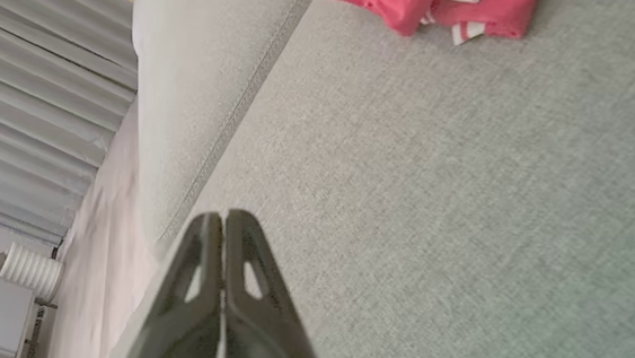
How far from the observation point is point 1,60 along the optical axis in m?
3.297

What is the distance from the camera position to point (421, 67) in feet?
0.798

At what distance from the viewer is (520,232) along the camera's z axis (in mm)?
175

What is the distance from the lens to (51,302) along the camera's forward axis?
3.184 metres

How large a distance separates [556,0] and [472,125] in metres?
0.048

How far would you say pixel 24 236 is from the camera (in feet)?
12.531

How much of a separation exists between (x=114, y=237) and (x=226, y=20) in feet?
6.552

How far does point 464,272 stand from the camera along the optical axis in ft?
0.603

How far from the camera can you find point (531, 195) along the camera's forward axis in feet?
0.580

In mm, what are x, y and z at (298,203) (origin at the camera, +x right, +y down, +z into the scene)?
(-10, 12, 277)

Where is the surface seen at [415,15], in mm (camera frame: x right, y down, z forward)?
(36, -61, 219)

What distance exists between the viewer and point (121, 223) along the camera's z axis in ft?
7.919

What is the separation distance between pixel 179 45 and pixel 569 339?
75.2 cm

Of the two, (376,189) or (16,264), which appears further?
(16,264)

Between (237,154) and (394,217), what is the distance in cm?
20.0

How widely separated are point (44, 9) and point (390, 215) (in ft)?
11.983

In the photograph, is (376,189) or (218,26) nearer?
(376,189)

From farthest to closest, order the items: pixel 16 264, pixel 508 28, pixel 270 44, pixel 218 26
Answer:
pixel 16 264 → pixel 218 26 → pixel 270 44 → pixel 508 28

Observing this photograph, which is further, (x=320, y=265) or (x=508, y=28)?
(x=320, y=265)

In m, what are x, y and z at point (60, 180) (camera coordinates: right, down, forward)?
(-1.825, 0.006, 3.725)

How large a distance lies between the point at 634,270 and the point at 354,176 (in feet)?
0.392

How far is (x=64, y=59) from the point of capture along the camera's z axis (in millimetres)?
3413

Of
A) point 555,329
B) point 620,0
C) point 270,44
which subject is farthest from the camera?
point 270,44
